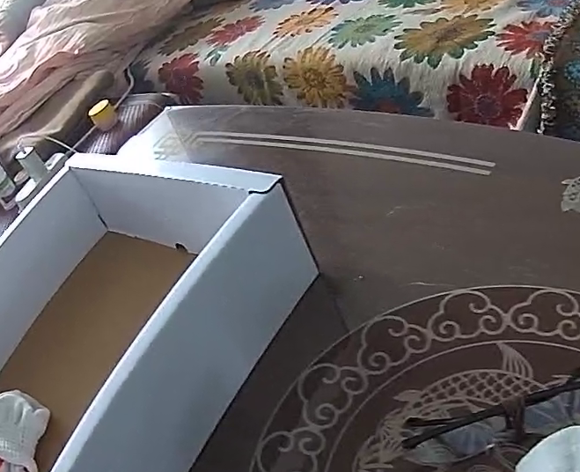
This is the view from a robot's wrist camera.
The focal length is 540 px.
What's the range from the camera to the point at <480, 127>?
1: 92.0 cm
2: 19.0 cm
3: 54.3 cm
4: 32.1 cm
3
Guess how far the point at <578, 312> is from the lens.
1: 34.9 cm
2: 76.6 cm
1
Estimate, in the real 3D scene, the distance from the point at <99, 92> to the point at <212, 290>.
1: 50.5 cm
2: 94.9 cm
2
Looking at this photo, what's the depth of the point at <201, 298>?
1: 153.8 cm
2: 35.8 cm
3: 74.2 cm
2
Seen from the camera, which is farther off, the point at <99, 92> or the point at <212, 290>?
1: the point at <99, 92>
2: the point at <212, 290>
1
